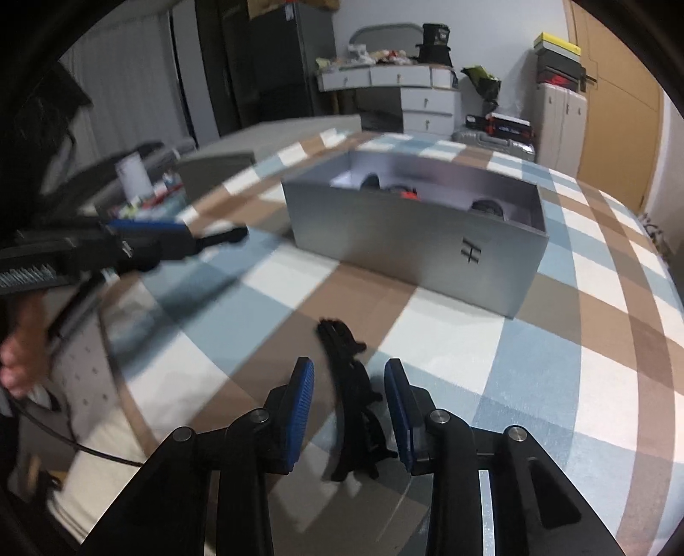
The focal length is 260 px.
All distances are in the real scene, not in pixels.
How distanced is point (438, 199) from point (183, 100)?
3391 millimetres

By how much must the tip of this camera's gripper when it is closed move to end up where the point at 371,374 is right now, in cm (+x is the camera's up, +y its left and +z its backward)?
(-0.4, -1.1, -0.5)

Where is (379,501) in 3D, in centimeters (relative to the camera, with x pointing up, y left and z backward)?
(-8.8, -1.3, -8.8)

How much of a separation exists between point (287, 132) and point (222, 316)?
483mm

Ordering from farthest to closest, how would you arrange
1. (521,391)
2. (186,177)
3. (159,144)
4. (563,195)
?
(159,144) > (186,177) > (563,195) > (521,391)

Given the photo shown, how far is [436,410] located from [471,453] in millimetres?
22

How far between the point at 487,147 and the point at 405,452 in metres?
1.487

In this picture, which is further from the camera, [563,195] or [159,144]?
[159,144]

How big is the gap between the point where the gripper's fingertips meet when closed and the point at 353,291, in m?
0.065

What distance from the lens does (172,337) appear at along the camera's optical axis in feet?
0.537

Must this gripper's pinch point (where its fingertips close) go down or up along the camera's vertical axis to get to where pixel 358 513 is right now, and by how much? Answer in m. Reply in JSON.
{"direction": "down", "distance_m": 0.056}

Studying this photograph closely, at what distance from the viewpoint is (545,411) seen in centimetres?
10.3

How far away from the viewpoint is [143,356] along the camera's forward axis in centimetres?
15.2

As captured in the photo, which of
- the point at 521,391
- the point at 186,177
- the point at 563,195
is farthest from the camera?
the point at 186,177

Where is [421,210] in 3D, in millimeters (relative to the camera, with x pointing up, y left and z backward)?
(48, -40, -138)

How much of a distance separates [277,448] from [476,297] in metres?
0.142

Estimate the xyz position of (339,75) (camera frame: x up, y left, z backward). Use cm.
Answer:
(151.4, 6.7, -132.9)

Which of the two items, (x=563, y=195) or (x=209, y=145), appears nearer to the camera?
(x=563, y=195)

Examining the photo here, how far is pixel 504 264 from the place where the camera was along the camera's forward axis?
0.422 ft

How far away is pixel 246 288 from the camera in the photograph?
19.3cm

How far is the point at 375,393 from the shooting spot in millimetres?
126

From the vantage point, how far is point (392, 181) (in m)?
0.233

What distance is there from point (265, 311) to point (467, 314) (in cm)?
13.4

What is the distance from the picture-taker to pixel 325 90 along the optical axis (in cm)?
151.0

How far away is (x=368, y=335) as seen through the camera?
15.3 centimetres

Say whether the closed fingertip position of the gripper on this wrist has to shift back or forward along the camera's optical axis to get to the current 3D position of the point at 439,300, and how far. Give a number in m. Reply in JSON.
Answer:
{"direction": "forward", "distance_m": 0.038}

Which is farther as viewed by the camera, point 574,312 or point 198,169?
point 198,169
